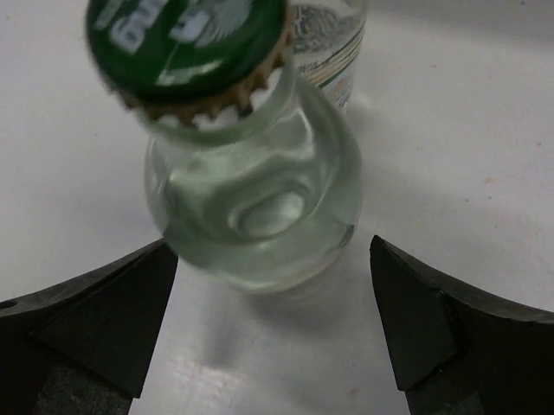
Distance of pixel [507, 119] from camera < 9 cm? No.
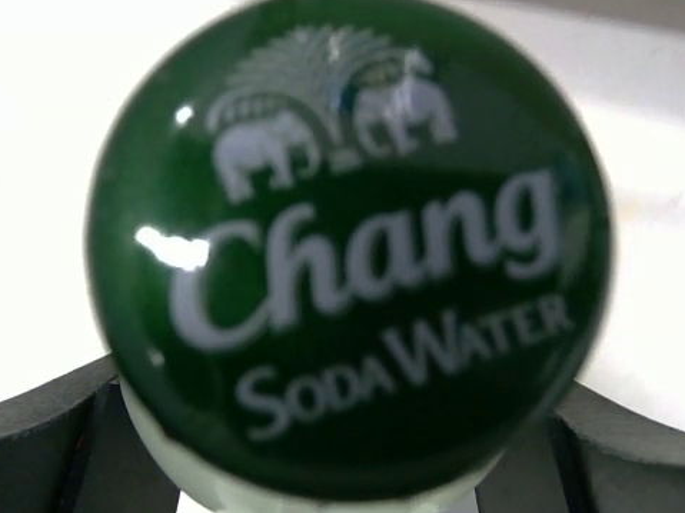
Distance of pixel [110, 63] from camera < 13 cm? No.
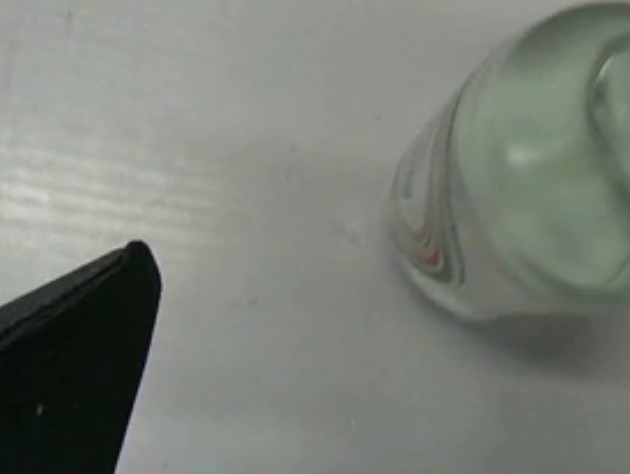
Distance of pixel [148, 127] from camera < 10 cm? No.
